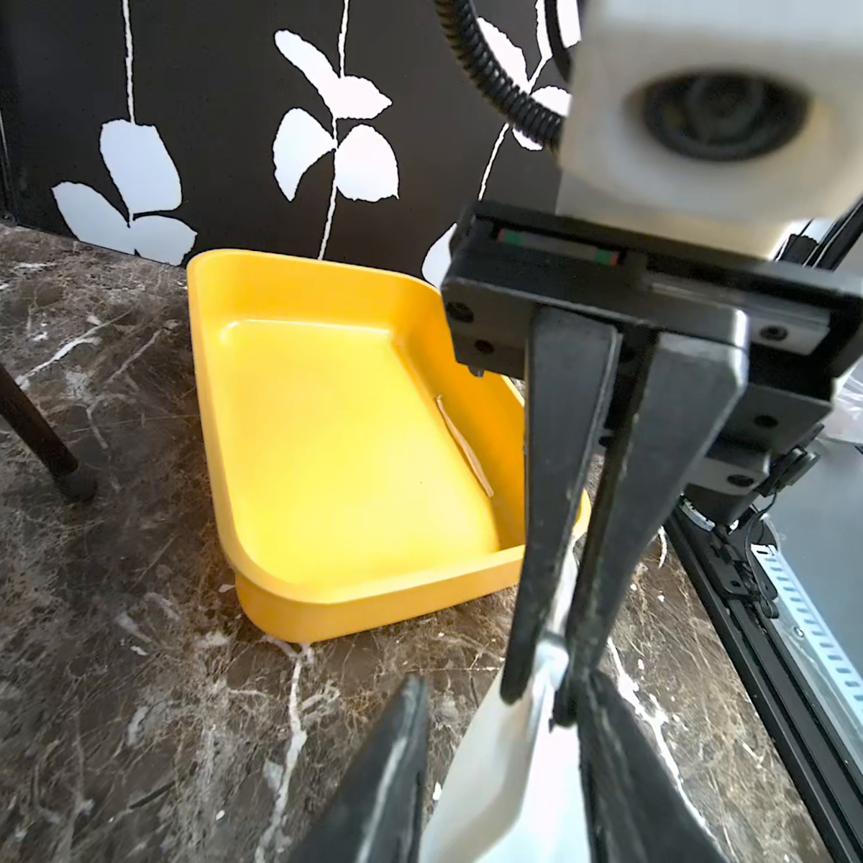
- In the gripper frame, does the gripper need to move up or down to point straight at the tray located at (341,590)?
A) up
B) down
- B
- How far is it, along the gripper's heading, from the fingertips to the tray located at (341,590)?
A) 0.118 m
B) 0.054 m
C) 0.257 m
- A
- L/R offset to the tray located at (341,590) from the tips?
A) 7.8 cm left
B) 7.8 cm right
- A
